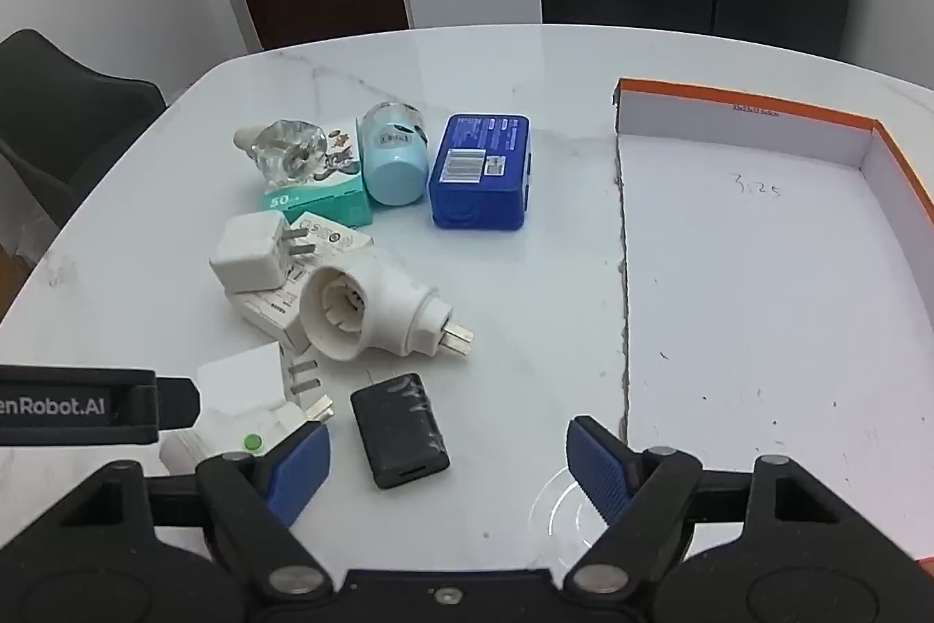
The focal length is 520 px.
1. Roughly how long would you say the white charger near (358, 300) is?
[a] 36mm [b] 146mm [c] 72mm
c
